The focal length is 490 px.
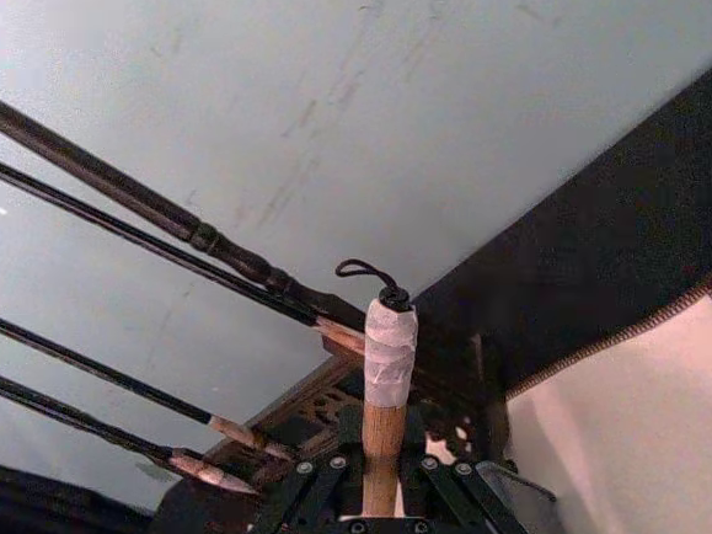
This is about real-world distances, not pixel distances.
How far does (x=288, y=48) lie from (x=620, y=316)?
26.1 cm

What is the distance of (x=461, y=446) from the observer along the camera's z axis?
26.1 centimetres

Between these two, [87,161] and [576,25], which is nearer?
[87,161]

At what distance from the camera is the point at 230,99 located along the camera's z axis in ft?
1.142

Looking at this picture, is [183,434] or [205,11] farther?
[183,434]

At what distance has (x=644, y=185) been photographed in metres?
0.288

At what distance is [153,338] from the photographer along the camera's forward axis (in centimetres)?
56.9

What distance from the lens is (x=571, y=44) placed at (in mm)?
299

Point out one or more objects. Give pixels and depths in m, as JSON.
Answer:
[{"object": "brush", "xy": [385, 390], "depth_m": 0.140}]

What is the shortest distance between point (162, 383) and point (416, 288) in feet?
1.254

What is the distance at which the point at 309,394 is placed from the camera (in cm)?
30.0

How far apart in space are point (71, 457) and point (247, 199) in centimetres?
70.4

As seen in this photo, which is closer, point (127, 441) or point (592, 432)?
point (592, 432)

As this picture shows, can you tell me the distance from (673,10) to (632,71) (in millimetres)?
37

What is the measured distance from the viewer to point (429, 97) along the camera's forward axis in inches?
13.07

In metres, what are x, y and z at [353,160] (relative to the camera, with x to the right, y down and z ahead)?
(-0.002, -0.082, 0.372)

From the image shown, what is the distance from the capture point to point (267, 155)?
378mm

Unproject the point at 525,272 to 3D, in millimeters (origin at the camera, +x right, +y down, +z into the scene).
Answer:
(120, 4, 342)
